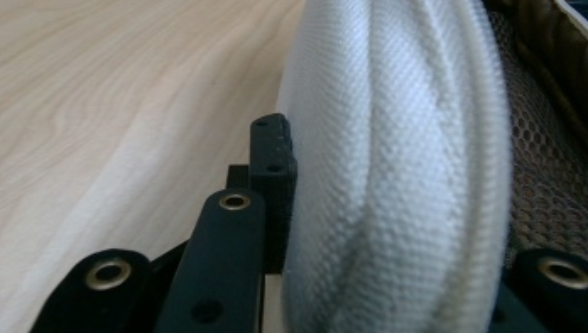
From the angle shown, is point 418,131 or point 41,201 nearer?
point 418,131

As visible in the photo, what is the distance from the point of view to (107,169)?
0.580 ft

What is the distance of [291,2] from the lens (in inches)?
12.08

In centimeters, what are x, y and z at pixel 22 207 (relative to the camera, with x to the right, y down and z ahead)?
(-12.1, 1.8, 15.5)

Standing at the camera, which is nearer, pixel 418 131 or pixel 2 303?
pixel 418 131

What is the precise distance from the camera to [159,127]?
0.199 meters

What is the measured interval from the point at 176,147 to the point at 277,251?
123 mm

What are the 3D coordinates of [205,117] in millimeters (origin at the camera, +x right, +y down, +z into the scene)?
(-52, -29, 212)

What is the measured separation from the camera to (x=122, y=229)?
163 mm

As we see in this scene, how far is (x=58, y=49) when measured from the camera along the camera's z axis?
0.208m

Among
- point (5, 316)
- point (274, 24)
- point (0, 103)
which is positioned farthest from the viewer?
point (274, 24)

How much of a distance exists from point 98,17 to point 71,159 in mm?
114

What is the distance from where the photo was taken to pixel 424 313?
6.1 cm

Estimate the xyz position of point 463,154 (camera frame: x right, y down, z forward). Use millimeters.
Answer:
(30, -2, 66)

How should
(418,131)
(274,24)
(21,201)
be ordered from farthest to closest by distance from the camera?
(274,24) → (21,201) → (418,131)

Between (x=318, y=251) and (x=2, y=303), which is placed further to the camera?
(x=2, y=303)

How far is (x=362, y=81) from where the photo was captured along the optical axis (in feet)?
0.251

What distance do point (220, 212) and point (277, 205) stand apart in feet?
0.061

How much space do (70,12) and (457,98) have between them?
0.832 feet

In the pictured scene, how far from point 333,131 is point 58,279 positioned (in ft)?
0.447

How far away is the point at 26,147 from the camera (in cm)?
17.0

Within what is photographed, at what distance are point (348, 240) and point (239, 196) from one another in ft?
0.086

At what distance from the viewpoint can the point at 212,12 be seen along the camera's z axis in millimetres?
268
